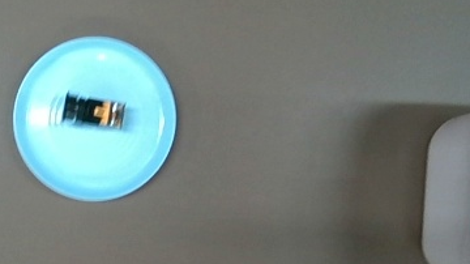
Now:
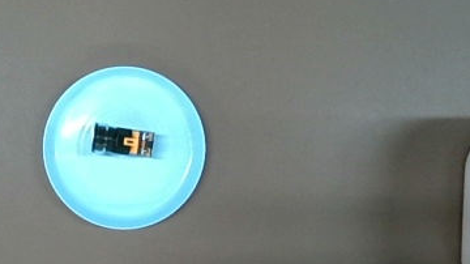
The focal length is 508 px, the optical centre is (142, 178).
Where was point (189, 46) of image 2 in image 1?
[164, 21]
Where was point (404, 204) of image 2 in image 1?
[368, 186]
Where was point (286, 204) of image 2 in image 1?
[254, 182]
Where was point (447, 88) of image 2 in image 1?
[413, 74]
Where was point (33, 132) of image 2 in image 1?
[4, 101]
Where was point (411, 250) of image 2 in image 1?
[374, 231]
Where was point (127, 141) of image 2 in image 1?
[97, 112]
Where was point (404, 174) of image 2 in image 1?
[369, 156]
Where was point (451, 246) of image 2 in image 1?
[412, 229]
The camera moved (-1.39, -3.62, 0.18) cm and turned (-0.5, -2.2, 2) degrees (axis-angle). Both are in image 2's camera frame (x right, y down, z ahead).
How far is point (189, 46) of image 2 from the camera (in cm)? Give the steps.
In image 1: (164, 21)
Lens distortion: small
Corrected for the turn = (164, 21) rotated by (0.5, 2.2, -2) degrees = (178, 15)
Parallax in y = 15 - 46 = -31 px
Pixels from centre = 15 - 178 = -163 px
Depth = (focal length · move down - pixels from centre · move ahead) / parallax = (508 · (-3.62) - (-163) · 0.18) / (-31) = (-1838.96 - (-29.34)) / (-31) = -1809.62 / (-31) = 58.4 cm
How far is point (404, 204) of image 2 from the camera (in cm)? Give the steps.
In image 1: (368, 186)
Lens distortion: small
Corrected for the turn = (368, 186) rotated by (0.5, 2.2, -2) degrees = (392, 173)
Parallax in y = 173 - 204 = -31 px
Pixels from centre = 173 - 178 = -5 px
Depth = (focal length · move down - pixels from centre · move ahead) / parallax = (508 · (-3.62) - (-5) · 0.18) / (-31) = (-1838.96 - (-0.9)) / (-31) = -1838.06 / (-31) = 59.3 cm
